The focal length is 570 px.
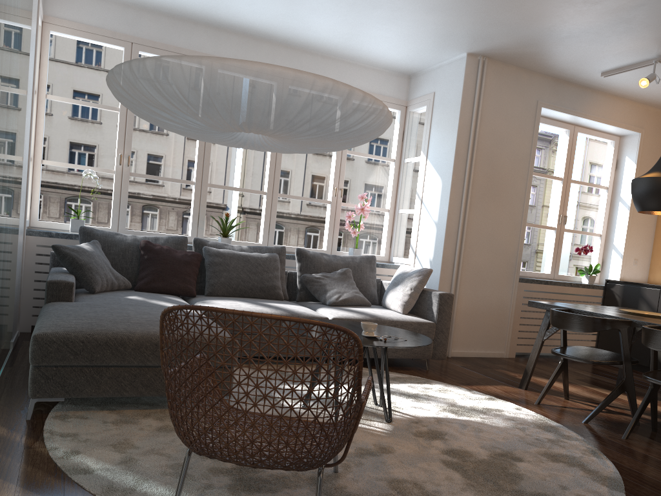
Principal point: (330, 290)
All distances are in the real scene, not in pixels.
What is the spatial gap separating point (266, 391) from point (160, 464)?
1.28 metres

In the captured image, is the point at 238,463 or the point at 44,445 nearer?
the point at 238,463

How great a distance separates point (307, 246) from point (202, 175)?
49.8m

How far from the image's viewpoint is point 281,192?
54966mm

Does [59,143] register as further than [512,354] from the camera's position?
Yes

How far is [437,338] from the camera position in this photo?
4694mm

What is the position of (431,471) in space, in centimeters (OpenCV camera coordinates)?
(44, 79, 249)

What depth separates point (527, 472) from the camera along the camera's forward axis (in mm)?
2595

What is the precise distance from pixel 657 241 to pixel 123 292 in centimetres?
569

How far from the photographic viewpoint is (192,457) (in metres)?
2.35

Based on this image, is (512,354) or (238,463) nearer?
(238,463)

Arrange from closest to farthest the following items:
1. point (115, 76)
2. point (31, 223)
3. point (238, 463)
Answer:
point (238, 463)
point (115, 76)
point (31, 223)

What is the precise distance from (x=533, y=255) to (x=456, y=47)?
56004 mm

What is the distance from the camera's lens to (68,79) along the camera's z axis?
55234 millimetres

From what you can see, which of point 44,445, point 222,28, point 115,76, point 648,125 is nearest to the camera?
point 44,445

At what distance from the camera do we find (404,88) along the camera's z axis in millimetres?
6004

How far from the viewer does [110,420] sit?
270cm

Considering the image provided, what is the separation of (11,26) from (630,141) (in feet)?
19.7

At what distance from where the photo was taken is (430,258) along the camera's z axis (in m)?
5.47

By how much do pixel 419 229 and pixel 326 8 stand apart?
86.5 inches

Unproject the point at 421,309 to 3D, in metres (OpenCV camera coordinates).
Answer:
(0.78, 0.15, 4.86)

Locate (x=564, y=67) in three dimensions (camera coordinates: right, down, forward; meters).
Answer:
(2.16, -2.06, 5.26)

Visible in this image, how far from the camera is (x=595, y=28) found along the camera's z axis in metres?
4.36
